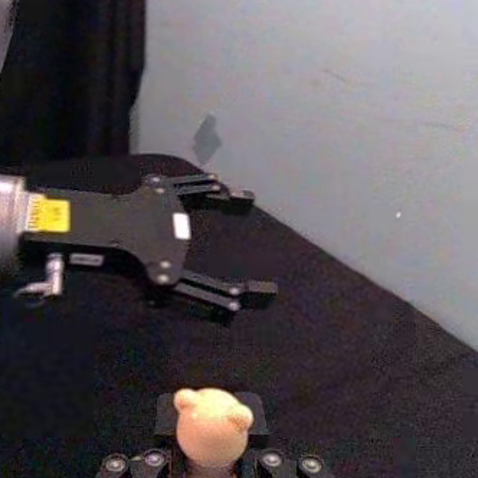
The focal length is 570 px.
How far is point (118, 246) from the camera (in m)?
0.325
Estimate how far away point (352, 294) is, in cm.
54.5
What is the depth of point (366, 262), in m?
0.586
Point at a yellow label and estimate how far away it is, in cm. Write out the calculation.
Location: (49, 215)
Edges: (29, 213), (69, 213)
Size in pixels = 69 - 29 = 40 px
Physical size: about 2.3 cm
Distance = focal length * physical size / size in pixels = 570 * 2.3 / 40 = 32.8 cm
